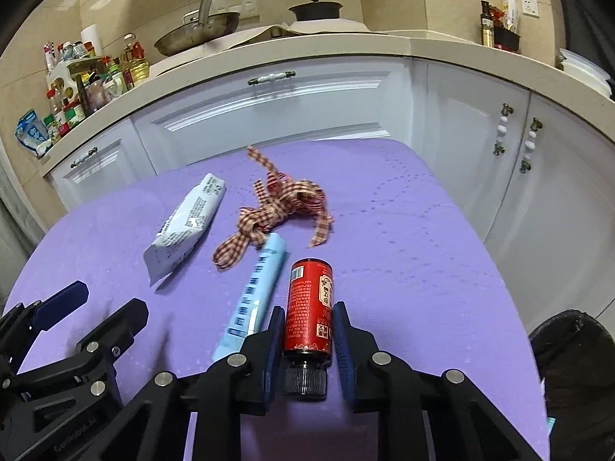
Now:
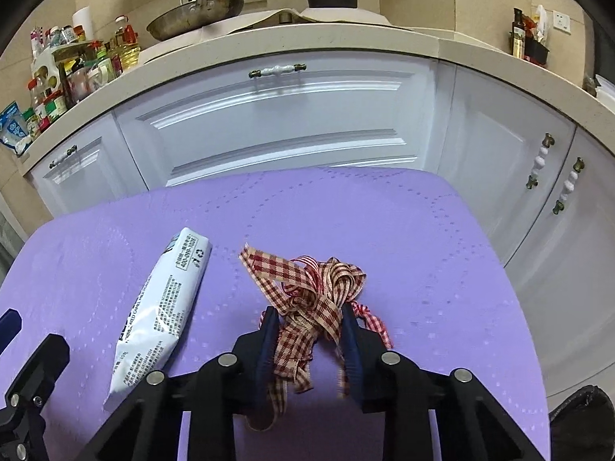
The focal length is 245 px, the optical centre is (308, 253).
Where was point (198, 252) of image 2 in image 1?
[217, 187]
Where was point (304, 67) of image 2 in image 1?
[293, 73]
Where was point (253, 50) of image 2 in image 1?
[250, 61]
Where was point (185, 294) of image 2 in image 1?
[208, 207]
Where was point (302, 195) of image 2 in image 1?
[290, 157]
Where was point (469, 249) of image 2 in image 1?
[412, 177]
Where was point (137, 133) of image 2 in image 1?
[153, 135]
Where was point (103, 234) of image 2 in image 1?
[135, 200]
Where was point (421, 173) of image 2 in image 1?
[381, 139]
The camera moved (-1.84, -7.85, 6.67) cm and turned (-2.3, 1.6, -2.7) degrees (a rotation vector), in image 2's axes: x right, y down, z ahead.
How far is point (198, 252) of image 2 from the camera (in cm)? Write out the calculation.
In image 1: (217, 187)
Lens distortion: too large to triangulate
Estimated depth ≈ 15.5 cm
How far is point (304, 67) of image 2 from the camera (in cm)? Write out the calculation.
In image 1: (293, 73)
Lens distortion: too large to triangulate
Estimated depth ≈ 39.7 cm
